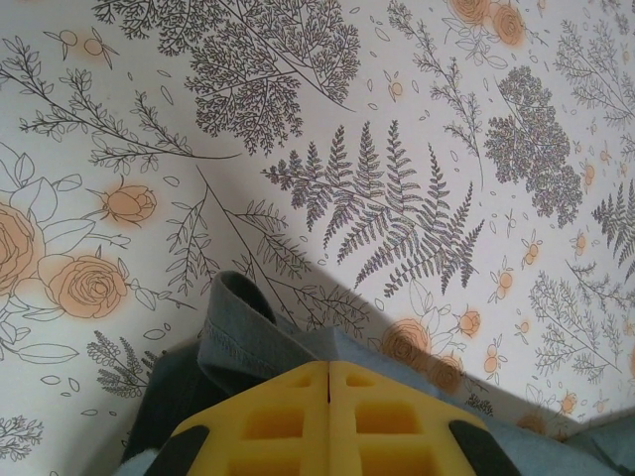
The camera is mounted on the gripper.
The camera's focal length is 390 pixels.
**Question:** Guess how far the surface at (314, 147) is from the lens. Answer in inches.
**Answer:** 8.2 inches.

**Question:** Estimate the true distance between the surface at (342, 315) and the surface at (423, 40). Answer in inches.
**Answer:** 7.0 inches.

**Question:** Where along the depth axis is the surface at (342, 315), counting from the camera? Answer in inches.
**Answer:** 8.6 inches.

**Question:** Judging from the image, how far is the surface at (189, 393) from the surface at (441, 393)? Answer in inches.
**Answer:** 6.4 inches.

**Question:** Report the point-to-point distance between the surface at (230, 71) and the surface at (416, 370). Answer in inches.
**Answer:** 8.0 inches.

